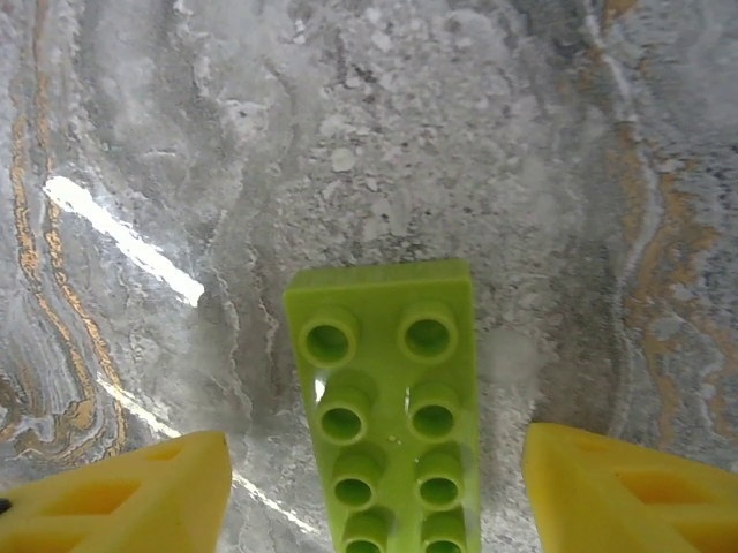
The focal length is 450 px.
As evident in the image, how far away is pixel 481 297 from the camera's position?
0.271ft

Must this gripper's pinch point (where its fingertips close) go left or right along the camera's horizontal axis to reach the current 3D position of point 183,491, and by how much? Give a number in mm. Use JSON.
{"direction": "left", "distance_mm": 32}

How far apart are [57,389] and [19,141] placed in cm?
5.5

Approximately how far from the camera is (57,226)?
0.280ft

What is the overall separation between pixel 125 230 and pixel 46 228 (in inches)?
0.63

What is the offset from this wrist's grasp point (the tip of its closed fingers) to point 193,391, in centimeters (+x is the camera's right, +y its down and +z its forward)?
(-3.9, -1.1, 0.4)

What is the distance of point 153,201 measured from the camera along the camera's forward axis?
82 millimetres

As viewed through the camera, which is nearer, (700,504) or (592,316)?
(700,504)

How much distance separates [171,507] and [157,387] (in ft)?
0.111

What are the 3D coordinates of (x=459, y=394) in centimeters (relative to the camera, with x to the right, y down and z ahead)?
(1.6, 2.1, 7.9)

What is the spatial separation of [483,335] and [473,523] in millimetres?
39

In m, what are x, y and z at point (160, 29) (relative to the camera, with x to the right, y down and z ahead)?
(-0.033, -0.039, 0.071)

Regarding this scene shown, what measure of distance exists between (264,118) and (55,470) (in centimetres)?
10.2

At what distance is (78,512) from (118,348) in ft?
0.110

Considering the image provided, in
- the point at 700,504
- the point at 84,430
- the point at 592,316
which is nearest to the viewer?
the point at 700,504

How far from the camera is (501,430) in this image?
93mm

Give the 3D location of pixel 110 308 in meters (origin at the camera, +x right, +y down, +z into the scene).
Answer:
(-0.053, 0.006, 0.091)

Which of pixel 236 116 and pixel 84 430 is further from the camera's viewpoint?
pixel 84 430

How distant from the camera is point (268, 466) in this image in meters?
0.103

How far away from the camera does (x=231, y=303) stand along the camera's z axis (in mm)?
88

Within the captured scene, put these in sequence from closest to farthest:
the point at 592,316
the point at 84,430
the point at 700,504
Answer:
the point at 700,504, the point at 592,316, the point at 84,430

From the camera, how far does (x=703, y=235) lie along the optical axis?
0.244 feet

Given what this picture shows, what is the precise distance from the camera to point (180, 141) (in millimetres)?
77

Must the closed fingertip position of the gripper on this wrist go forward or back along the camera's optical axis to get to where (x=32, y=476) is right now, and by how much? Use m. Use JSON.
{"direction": "forward", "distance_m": 0.019}

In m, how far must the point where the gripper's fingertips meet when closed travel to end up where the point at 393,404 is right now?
0.018

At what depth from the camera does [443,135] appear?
0.073 meters
